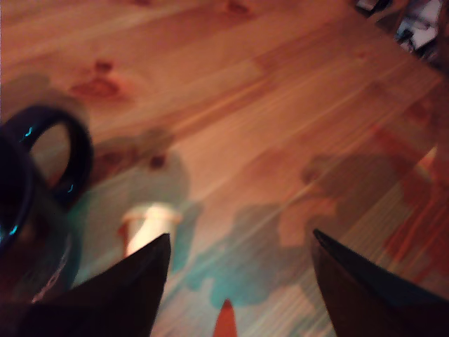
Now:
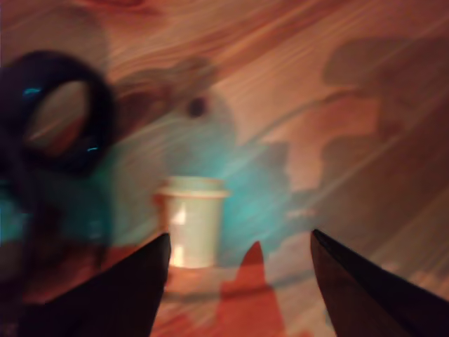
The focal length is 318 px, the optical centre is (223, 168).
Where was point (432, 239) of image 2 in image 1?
hidden
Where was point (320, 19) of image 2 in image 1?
[250, 103]
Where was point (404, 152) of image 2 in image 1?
[323, 192]
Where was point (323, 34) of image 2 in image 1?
[252, 112]
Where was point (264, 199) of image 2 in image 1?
[212, 230]
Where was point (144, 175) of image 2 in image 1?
[111, 213]
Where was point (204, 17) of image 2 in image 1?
[164, 102]
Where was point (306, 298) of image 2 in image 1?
[251, 312]
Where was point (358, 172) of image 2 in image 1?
[288, 207]
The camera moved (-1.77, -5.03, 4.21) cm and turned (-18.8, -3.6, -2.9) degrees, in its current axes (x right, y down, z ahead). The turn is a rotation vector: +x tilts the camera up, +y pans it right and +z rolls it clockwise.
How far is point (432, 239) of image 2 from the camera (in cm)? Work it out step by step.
Match in image 1: hidden, so can't triangulate
Depth by eye ≈ 19.8 cm
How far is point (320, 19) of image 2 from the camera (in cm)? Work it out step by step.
Match in image 1: (250, 103)
Lens distortion: small
With the camera's turn undone = (250, 103) rotated by (18.8, 3.6, 2.9) degrees = (282, -17)
Shift in x = 282 − 320 = -38 px
Pixels from centre = 282 − 223 = 59 px
Depth = (focal length × move right − pixels from centre × move ahead) ÷ shift = (318 × (-1.77) − 59 × 4.21) ÷ (-38) = (-562.86 − 248.39) ÷ (-38) = -811.25 ÷ (-38) = 21.3 cm
